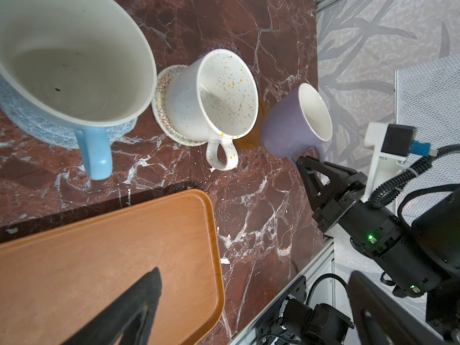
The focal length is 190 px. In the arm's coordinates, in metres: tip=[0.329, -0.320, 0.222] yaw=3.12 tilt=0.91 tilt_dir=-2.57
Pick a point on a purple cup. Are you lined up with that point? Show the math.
Purple cup: pixel (297, 127)
Going straight down, the gripper lands at: (127, 216)
Offset right in the image ~ 0.174 m
Offset up in the image ~ 0.108 m
Image right, in the arm's axes = (cos(yaw), sin(yaw)) = (cos(3.12), sin(3.12)) = (-1.000, 0.022)
Image up, in the arm's axes = (-sin(yaw), cos(yaw)) = (-0.022, -1.000)
Move = offset right * image right + offset up * image up = 0.174 * (-1.000, 0.022) + 0.108 * (-0.022, -1.000) = (-0.176, -0.104) m
Target = tip + move = (0.329, -0.320) + (-0.176, -0.104) = (0.153, -0.424) m
Length of the move = sqrt((-0.176)**2 + (-0.104)**2) = 0.204 m
Lined up (within 0.02 m)? 0.204 >= 0.02, so no
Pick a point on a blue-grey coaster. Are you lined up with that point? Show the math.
Blue-grey coaster: pixel (48, 132)
Going straight down, the gripper lands at: (127, 216)
Offset right in the image ~ -0.066 m
Offset up in the image ~ 0.086 m
Image right, in the arm's axes = (cos(yaw), sin(yaw)) = (cos(3.12), sin(3.12)) = (-1.000, 0.022)
Image up, in the arm's axes = (-sin(yaw), cos(yaw)) = (-0.022, -1.000)
Move = offset right * image right + offset up * image up = -0.066 * (-1.000, 0.022) + 0.086 * (-0.022, -1.000) = (0.064, -0.087) m
Target = tip + move = (0.329, -0.320) + (0.064, -0.087) = (0.393, -0.407) m
Length of the move = sqrt(0.064**2 + (-0.087)**2) = 0.108 m
Lined up (within 0.02 m)? 0.108 >= 0.02, so no
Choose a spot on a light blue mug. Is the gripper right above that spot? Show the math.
Light blue mug: pixel (69, 52)
Going straight down, the gripper lands at: (127, 216)
Offset right in the image ~ -0.051 m
Offset up in the image ~ 0.161 m
Image right, in the arm's axes = (cos(yaw), sin(yaw)) = (cos(3.12), sin(3.12)) = (-1.000, 0.022)
Image up, in the arm's axes = (-sin(yaw), cos(yaw)) = (-0.022, -1.000)
Move = offset right * image right + offset up * image up = -0.051 * (-1.000, 0.022) + 0.161 * (-0.022, -1.000) = (0.047, -0.162) m
Target = tip + move = (0.329, -0.320) + (0.047, -0.162) = (0.376, -0.482) m
Length of the move = sqrt(0.047**2 + (-0.162)**2) = 0.169 m
Lined up (within 0.02 m)? 0.169 >= 0.02, so no
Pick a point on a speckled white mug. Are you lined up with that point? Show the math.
Speckled white mug: pixel (211, 95)
Going straight down, the gripper lands at: (127, 216)
Offset right in the image ~ 0.105 m
Offset up in the image ~ 0.158 m
Image right, in the arm's axes = (cos(yaw), sin(yaw)) = (cos(3.12), sin(3.12)) = (-1.000, 0.022)
Image up, in the arm's axes = (-sin(yaw), cos(yaw)) = (-0.022, -1.000)
Move = offset right * image right + offset up * image up = 0.105 * (-1.000, 0.022) + 0.158 * (-0.022, -1.000) = (-0.108, -0.156) m
Target = tip + move = (0.329, -0.320) + (-0.108, -0.156) = (0.221, -0.476) m
Length of the move = sqrt((-0.108)**2 + (-0.156)**2) = 0.190 m
Lined up (within 0.02 m)? 0.190 >= 0.02, so no
